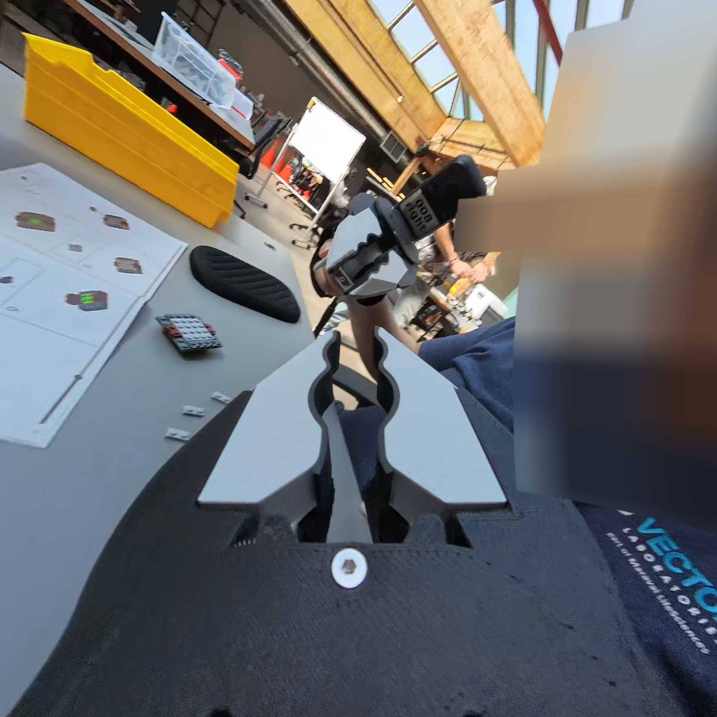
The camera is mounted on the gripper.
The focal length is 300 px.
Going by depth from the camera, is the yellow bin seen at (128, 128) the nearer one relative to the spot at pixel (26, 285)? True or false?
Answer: False
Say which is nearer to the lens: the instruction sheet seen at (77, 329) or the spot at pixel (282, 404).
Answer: The spot at pixel (282, 404)
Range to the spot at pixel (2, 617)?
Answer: 13.2 centimetres
